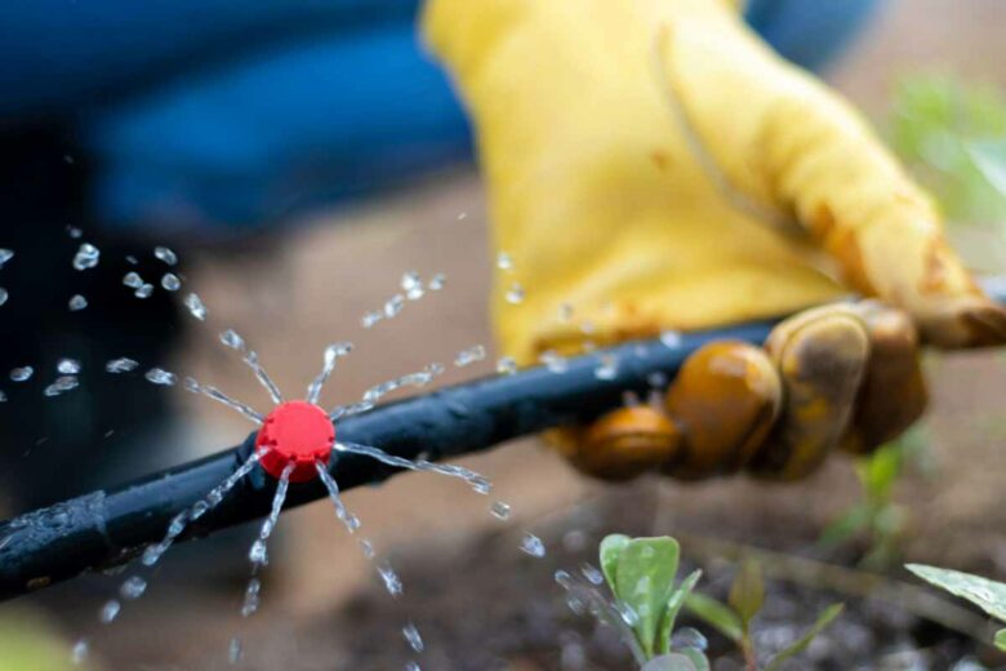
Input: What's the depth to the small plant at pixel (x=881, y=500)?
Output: 0.516 m
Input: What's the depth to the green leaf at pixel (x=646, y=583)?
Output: 0.334 m
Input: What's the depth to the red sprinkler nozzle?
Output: 0.345 m
